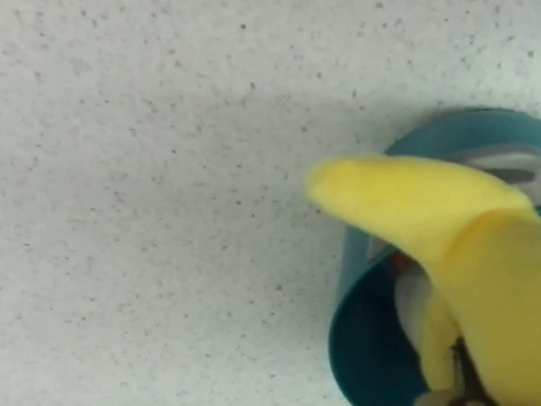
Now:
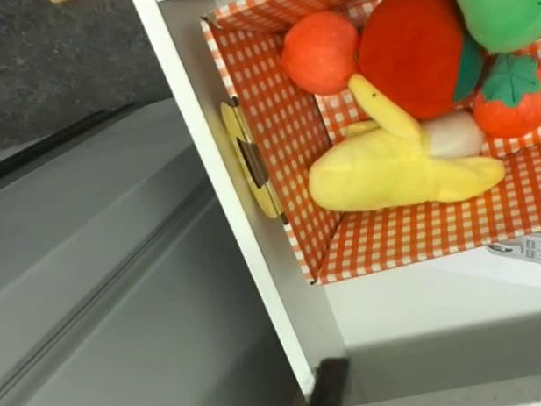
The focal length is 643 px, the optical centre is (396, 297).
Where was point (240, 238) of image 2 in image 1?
out of view
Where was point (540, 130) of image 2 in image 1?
out of view
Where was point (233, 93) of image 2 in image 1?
out of view
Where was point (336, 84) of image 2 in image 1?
out of view
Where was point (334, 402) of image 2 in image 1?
on the gripper
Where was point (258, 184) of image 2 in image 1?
out of view
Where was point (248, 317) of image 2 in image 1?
out of view
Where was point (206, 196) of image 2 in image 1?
out of view
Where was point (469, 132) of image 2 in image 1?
out of view
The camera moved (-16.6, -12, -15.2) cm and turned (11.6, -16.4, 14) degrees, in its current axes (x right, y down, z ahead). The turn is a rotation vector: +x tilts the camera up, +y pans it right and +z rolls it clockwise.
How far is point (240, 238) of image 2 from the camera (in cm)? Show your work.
Same point in image 1: out of view, so can't triangulate
Depth by eye ≈ 44.2 cm
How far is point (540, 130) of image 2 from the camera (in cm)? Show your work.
Same point in image 1: out of view, so can't triangulate
Depth by eye ≈ 46.1 cm
